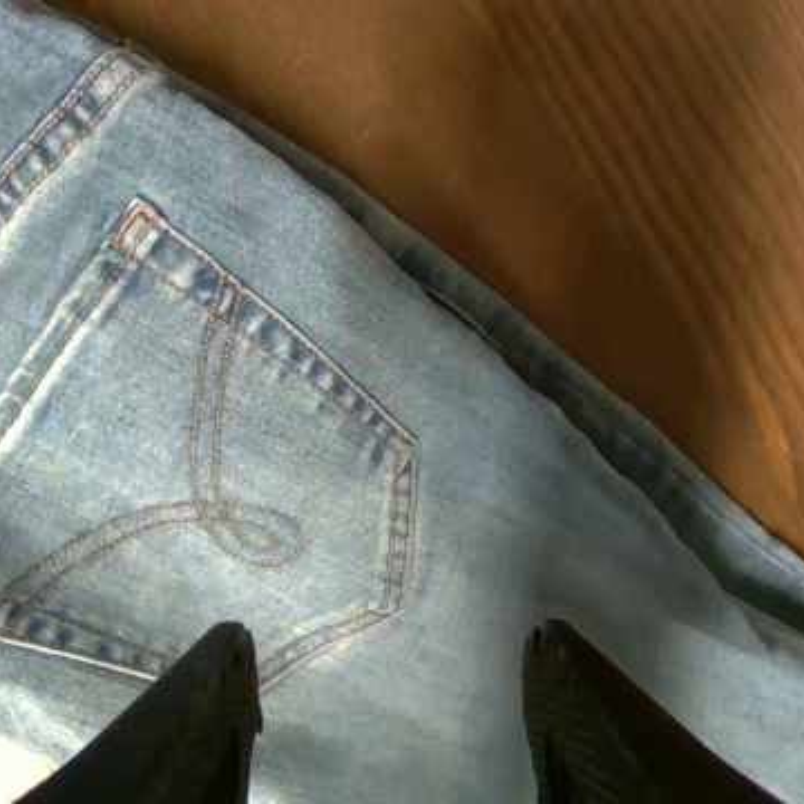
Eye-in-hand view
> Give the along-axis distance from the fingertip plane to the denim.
12.2 cm.
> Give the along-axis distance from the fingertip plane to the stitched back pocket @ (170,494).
12.2 cm.
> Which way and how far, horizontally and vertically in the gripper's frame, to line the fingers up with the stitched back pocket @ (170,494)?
Left: 7.0 cm, down: 5.5 cm.
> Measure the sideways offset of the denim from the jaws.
Left: 8.4 cm.
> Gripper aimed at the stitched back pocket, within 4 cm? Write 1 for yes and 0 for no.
0
